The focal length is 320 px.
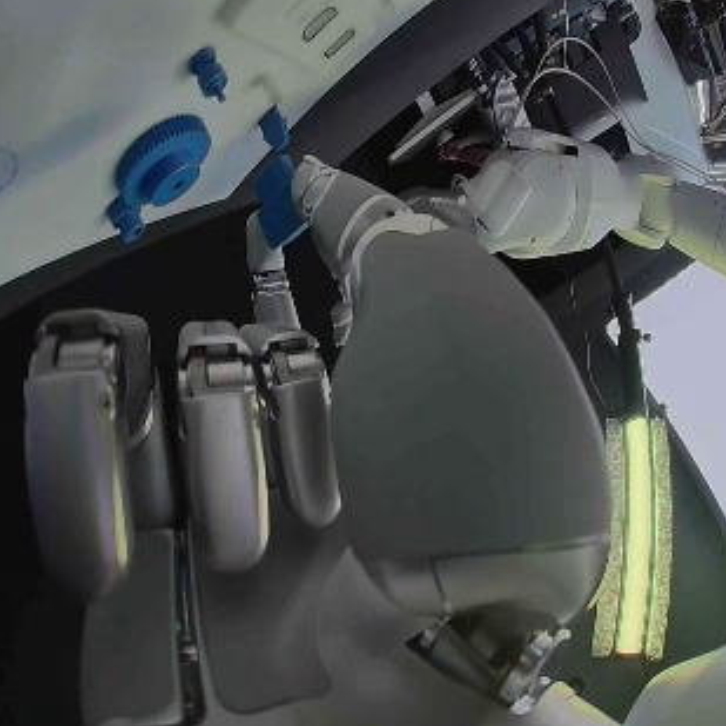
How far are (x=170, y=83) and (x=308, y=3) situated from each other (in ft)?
0.242

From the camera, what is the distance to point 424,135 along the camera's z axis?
1.348m

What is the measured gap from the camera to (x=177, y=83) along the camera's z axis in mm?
107

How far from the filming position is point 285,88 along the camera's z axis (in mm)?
183

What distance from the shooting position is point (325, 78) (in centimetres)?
21.2

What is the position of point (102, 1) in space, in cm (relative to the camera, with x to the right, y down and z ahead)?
(-7.9, -8.2, 4.7)

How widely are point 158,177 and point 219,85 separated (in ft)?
0.191

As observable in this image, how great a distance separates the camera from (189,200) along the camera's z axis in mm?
239

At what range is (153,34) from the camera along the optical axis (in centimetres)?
7.3

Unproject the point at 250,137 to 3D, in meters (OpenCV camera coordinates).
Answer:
(-0.093, -0.145, 0.219)

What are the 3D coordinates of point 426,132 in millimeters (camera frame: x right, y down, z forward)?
(320, -880, 1336)

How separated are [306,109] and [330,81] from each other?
3.3cm

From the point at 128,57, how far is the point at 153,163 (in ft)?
0.205

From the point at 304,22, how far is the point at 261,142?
141 mm

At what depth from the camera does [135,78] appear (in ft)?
0.280

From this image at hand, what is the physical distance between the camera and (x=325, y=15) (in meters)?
0.122

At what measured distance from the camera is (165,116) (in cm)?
12.2

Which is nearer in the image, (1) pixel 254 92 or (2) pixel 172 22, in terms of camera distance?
(2) pixel 172 22

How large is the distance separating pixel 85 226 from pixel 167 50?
0.114 meters

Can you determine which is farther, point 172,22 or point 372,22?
point 372,22

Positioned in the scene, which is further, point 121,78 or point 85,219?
point 85,219
